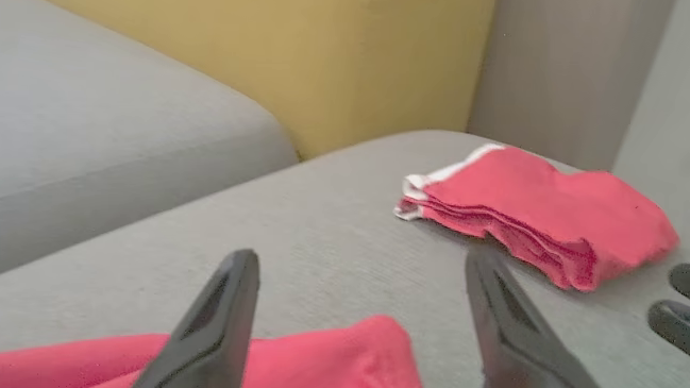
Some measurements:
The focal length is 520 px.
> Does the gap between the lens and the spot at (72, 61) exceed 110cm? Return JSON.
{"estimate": false}
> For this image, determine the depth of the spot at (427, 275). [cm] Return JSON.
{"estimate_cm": 33.2}
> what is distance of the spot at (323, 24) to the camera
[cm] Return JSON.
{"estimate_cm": 66.1}
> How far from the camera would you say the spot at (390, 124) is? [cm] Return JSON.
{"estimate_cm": 75.9}
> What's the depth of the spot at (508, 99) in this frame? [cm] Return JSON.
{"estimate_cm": 83.2}
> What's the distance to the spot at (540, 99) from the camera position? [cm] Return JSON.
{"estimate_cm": 79.6}
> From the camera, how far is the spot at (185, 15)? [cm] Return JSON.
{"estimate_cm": 83.3}
